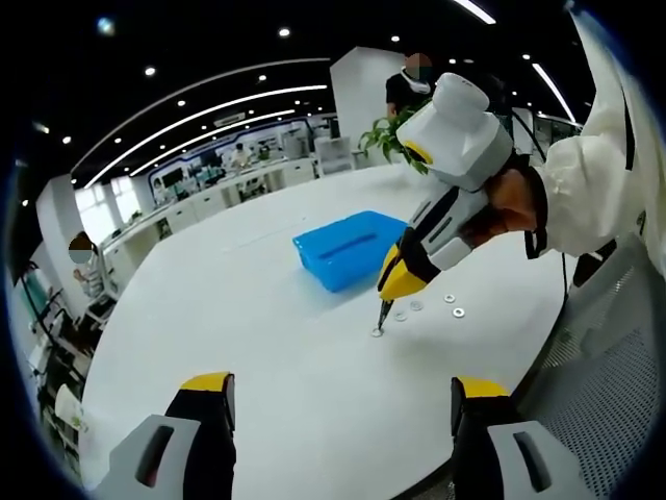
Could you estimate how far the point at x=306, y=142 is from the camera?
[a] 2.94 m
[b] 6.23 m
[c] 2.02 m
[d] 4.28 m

a

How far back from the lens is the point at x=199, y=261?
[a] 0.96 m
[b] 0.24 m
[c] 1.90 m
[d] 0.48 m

d

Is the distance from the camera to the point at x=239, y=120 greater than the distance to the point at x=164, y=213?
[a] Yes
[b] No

a

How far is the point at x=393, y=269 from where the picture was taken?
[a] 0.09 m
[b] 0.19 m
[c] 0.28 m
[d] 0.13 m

b

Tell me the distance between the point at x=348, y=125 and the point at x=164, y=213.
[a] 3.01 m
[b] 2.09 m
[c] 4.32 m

a

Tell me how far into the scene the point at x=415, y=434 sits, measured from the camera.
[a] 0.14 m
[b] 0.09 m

a

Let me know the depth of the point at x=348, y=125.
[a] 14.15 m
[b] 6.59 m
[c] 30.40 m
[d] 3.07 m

d

